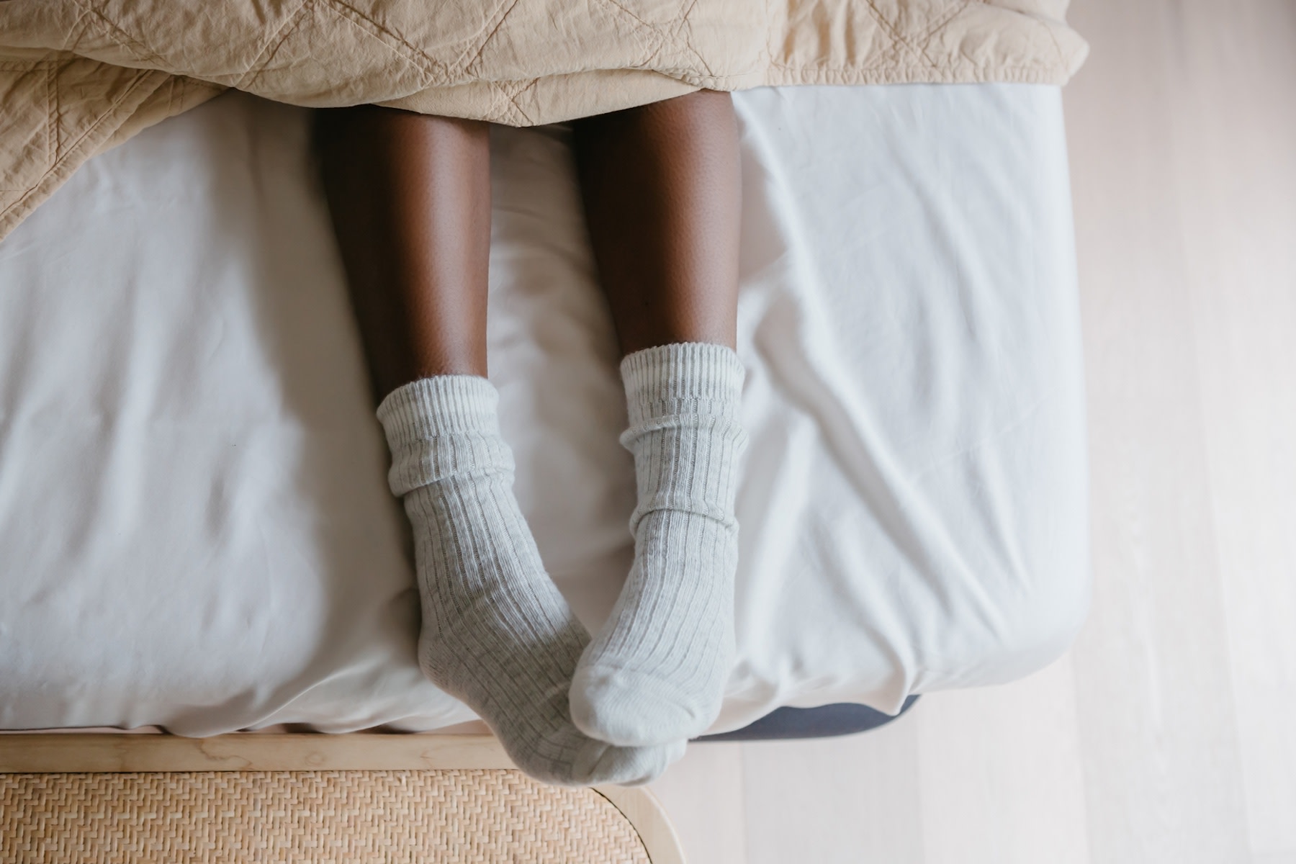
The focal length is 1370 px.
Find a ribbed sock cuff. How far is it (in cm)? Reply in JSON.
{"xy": [682, 381], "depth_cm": 98.2}
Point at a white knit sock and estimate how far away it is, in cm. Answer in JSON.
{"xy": [492, 586], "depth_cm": 92.9}
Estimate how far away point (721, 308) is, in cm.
101.5
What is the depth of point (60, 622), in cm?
91.7
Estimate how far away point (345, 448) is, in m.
0.988
